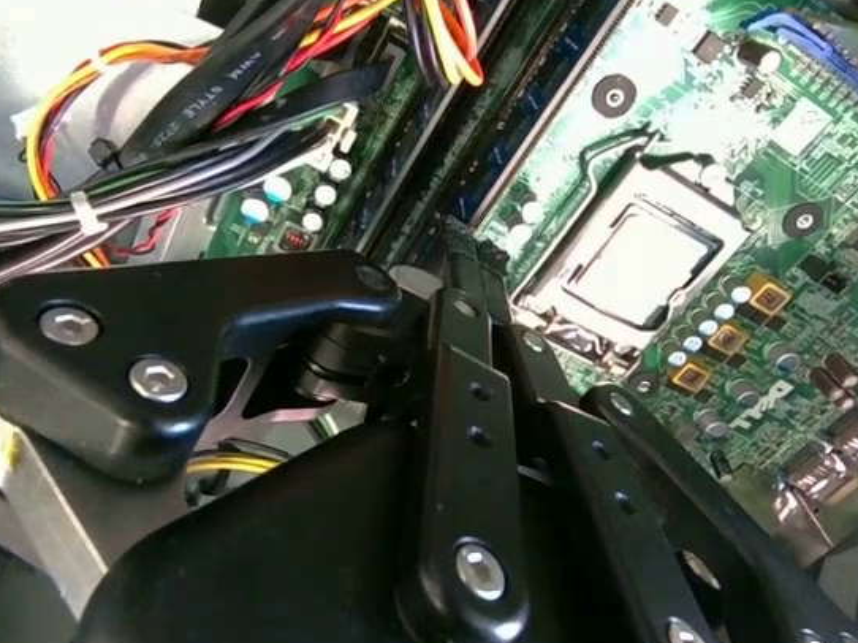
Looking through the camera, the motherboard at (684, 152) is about 17.7cm away.
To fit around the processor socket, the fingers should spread 6.5cm.
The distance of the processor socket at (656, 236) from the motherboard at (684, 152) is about 2.5cm.
